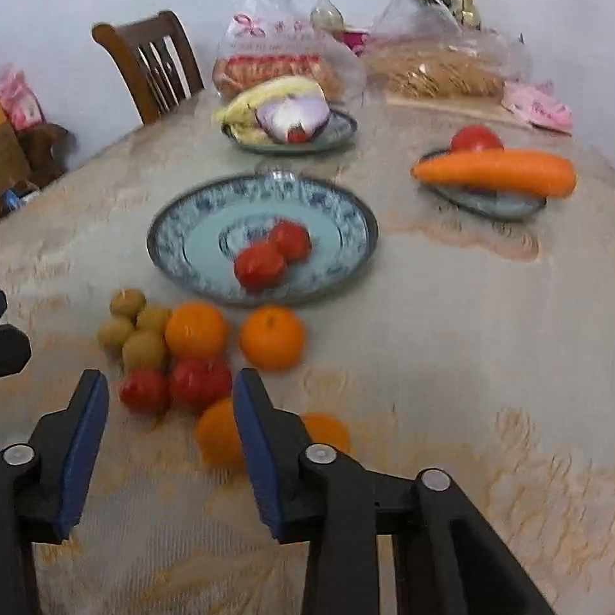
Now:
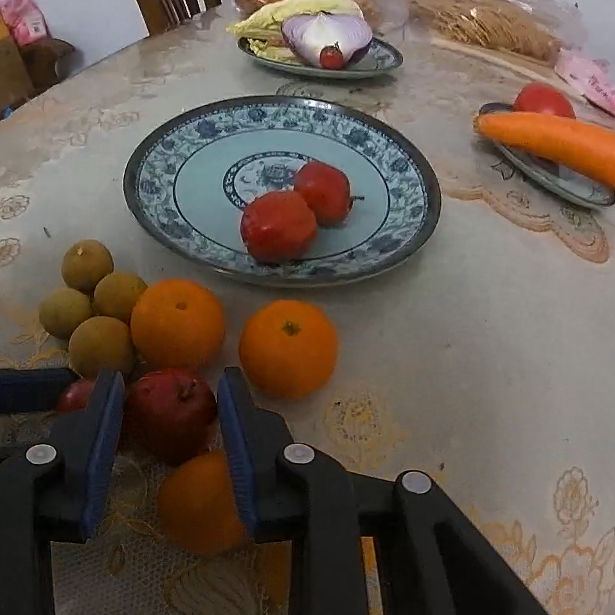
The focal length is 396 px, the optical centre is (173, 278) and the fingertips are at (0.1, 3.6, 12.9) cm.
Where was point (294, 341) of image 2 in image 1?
[273, 330]
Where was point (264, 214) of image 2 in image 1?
[249, 260]
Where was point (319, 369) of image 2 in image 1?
[290, 347]
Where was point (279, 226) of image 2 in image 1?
[259, 266]
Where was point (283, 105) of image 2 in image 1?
[260, 179]
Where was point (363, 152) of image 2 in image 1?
[321, 208]
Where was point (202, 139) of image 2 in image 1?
[200, 211]
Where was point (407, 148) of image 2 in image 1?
[355, 201]
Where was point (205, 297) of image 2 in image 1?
[213, 313]
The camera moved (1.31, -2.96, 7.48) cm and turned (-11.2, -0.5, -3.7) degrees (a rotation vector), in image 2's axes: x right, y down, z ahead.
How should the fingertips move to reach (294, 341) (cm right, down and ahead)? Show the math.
Match in image 1: (273, 330)
Lens distortion: small
Corrected for the turn = (273, 330) rotated by (11.2, 0.5, 3.7) degrees = (275, 259)
Parallax in y = 259 - 341 = -82 px
Pixels from centre = 259 - 278 = -19 px
Depth = (focal length * move down - pixels from centre * move ahead) / parallax = (396 * (-2.96) - (-19) * 7.48) / (-82) = (-1172.16 - (-142.12)) / (-82) = -1030.04 / (-82) = 12.6 cm
Right of the camera ≈ 4.0 cm
Down from the camera ≈ 2.1 cm
Offset = (right, down, depth) - fingertips = (4.0, 2.1, 12.6) - (0.1, 3.6, 12.9) = (3.9, -1.5, -0.3) cm
Would closing now pinch that exact spot? maybe
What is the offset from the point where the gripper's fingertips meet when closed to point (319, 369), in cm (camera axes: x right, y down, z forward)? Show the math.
Match in image 1: (290, 347)
Lens distortion: small
Corrected for the turn = (290, 347) rotated by (11.2, 0.5, 3.7) degrees = (290, 276)
Parallax in y = 276 - 369 = -93 px
Pixels from centre = 276 - 278 = -2 px
Depth = (focal length * move down - pixels from centre * move ahead) / parallax = (396 * (-2.96) - (-2) * 7.48) / (-93) = (-1172.16 - (-14.96)) / (-93) = -1157.2 / (-93) = 12.4 cm
Right of the camera ≈ 4.9 cm
Down from the camera ≈ 3.1 cm
Offset = (right, down, depth) - fingertips = (4.9, 3.1, 12.4) - (0.1, 3.6, 12.9) = (4.8, -0.5, -0.5) cm
Would closing now pinch that exact spot? maybe
